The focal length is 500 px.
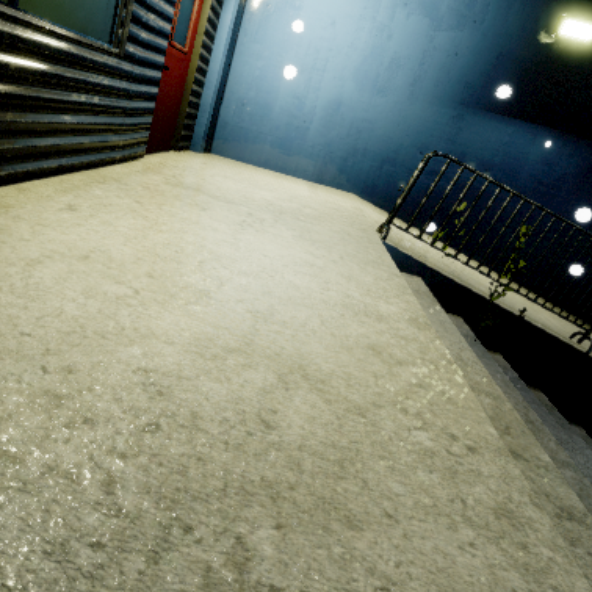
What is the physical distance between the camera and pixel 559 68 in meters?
7.70

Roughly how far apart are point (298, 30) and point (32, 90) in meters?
4.04

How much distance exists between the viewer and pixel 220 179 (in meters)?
5.77

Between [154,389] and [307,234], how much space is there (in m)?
2.93

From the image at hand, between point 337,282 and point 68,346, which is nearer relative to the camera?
point 68,346

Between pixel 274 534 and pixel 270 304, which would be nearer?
pixel 274 534

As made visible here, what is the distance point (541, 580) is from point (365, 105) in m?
7.56

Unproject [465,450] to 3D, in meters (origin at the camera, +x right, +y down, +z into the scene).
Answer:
(0.54, 0.49, 1.76)

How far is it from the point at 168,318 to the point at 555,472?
1786 mm

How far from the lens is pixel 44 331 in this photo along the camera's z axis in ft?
5.16

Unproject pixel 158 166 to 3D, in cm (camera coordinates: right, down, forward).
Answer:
(-154, -146, 537)

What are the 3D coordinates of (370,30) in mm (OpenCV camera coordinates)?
(1104, -4055, 7545)

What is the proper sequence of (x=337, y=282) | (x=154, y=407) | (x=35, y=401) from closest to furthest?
(x=35, y=401)
(x=154, y=407)
(x=337, y=282)

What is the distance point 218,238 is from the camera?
3280 millimetres

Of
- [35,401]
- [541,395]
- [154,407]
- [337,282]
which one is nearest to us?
[35,401]

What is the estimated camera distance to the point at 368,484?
1.42m

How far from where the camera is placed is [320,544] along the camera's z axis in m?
1.17

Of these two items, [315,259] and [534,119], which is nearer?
[315,259]

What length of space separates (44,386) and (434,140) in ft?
25.6

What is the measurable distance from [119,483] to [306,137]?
24.9 ft

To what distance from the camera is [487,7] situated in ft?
24.4

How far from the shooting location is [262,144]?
320 inches

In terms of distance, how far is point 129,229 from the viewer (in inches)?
113
